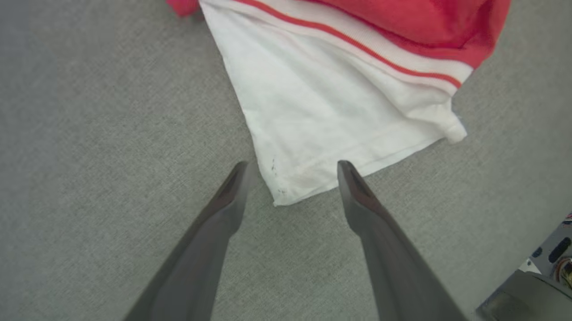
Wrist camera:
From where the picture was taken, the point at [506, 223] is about 15.4 centimetres away.
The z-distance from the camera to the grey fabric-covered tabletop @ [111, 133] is 13.6 centimetres.
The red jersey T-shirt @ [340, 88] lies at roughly 13.2 centimetres from the camera.
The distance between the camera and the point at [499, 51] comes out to 14.1 centimetres.
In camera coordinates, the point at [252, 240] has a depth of 14.1 centimetres.
